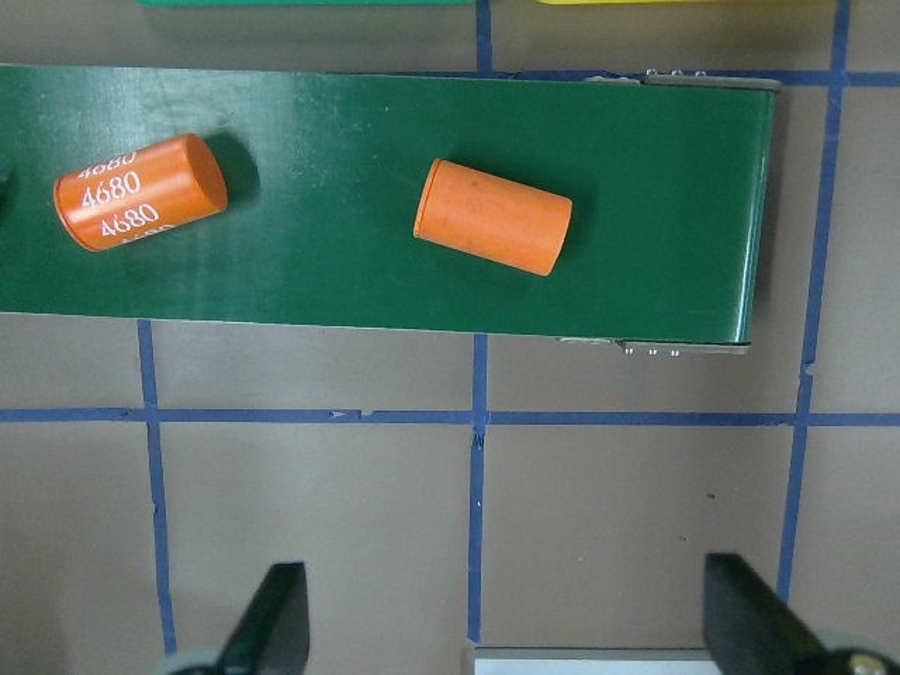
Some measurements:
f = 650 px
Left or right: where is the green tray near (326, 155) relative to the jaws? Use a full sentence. Compared with the jaws, the green tray near (326, 155) is off to the left.
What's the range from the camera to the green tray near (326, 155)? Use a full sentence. Looking through the camera, the green tray near (326, 155) is about 389 millimeters away.
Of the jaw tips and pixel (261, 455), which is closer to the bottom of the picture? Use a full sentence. The jaw tips are closer to the bottom edge than pixel (261, 455).
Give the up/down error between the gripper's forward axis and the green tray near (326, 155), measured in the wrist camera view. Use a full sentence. The up/down offset of the green tray near (326, 155) from the tool axis, in the end effector's frame, is 140 millimeters up.
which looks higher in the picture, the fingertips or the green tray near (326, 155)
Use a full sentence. In the picture, the green tray near (326, 155) appears higher than the fingertips.
